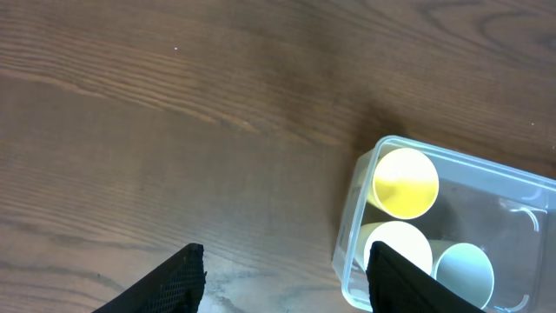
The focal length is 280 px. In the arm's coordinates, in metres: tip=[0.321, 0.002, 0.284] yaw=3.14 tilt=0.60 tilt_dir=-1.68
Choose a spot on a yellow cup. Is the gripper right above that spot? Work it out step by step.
Yellow cup: pixel (404, 192)
Spot straight below the gripper: (262, 211)
Gap right in the image ≈ 0.167 m
Gap up in the image ≈ 0.026 m
Image right, in the arm's axes = (cos(yaw), sin(yaw)) = (cos(3.14), sin(3.14)) = (-1.000, 0.002)
Image up, in the arm's axes = (-sin(yaw), cos(yaw)) = (-0.002, -1.000)
Move = gap right × image right + gap up × image up = 0.167 × (-1.000, 0.002) + 0.026 × (-0.002, -1.000) = (-0.167, -0.026) m
New position = tip + move = (0.321, 0.002) + (-0.167, -0.026) = (0.154, -0.024) m
Length of the move = √((-0.167)² + (-0.026)²) = 0.169 m
Lined up (within 0.02 m)? 0.169 ≥ 0.02, so no
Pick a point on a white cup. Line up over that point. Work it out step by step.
White cup: pixel (462, 266)
Spot straight below the gripper: (262, 211)
Gap right in the image ≈ 0.234 m
Gap up in the image ≈ -0.060 m
Image right, in the arm's axes = (cos(yaw), sin(yaw)) = (cos(3.14), sin(3.14)) = (-1.000, 0.002)
Image up, in the arm's axes = (-sin(yaw), cos(yaw)) = (-0.002, -1.000)
Move = gap right × image right + gap up × image up = 0.234 × (-1.000, 0.002) + (-0.060) × (-0.002, -1.000) = (-0.234, 0.060) m
New position = tip + move = (0.321, 0.002) + (-0.234, 0.060) = (0.087, 0.062) m
Length of the move = √((-0.234)² + 0.060²) = 0.242 m
Already lined up (within 0.02 m)? 0.242 ≥ 0.02, so no
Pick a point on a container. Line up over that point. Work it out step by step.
Container: pixel (491, 212)
Spot straight below the gripper: (262, 211)
Gap right in the image ≈ 0.331 m
Gap up in the image ≈ 0.000 m
Image right, in the arm's axes = (cos(yaw), sin(yaw)) = (cos(3.14), sin(3.14)) = (-1.000, 0.002)
Image up, in the arm's axes = (-sin(yaw), cos(yaw)) = (-0.002, -1.000)
Move = gap right × image right + gap up × image up = 0.331 × (-1.000, 0.002) + 0.000 × (-0.002, -1.000) = (-0.331, 0.001) m
New position = tip + move = (0.321, 0.002) + (-0.331, 0.001) = (-0.010, 0.003) m
Length of the move = √((-0.331)² + 0.001²) = 0.331 m
Already lined up (within 0.02 m)? 0.331 ≥ 0.02, so no
